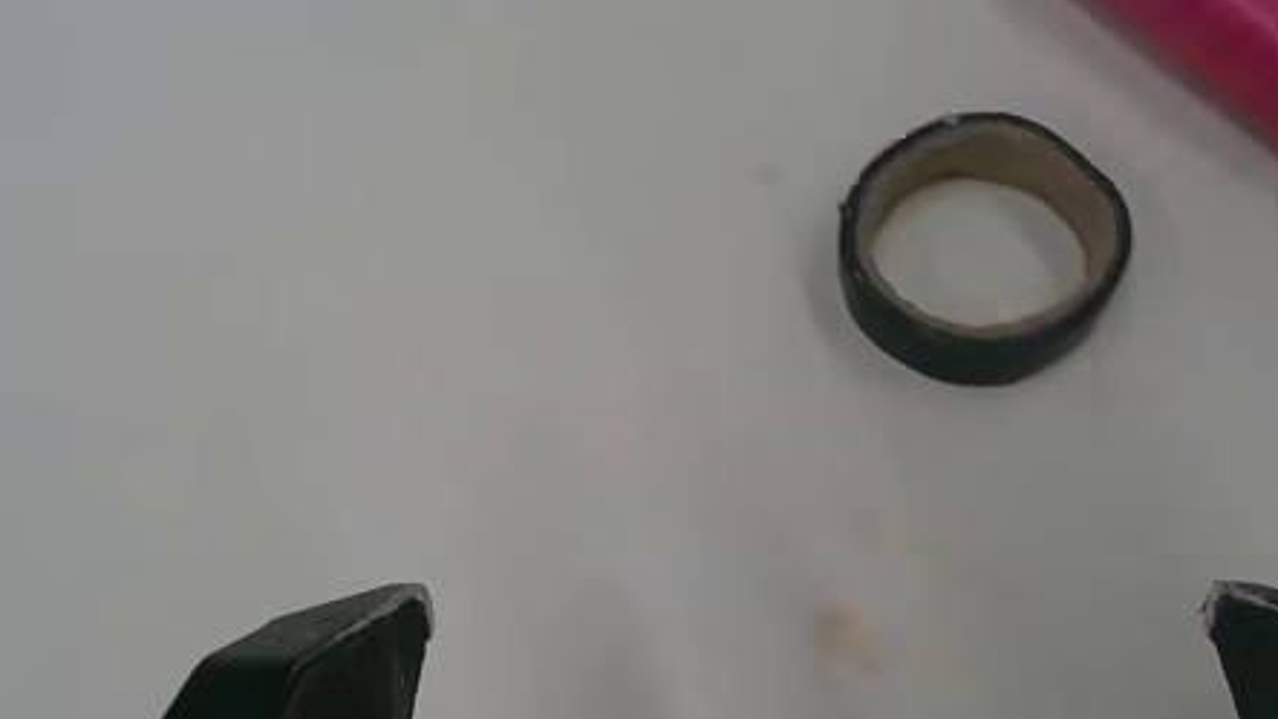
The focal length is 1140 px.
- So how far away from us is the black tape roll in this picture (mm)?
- 179mm.
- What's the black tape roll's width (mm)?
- 43mm.
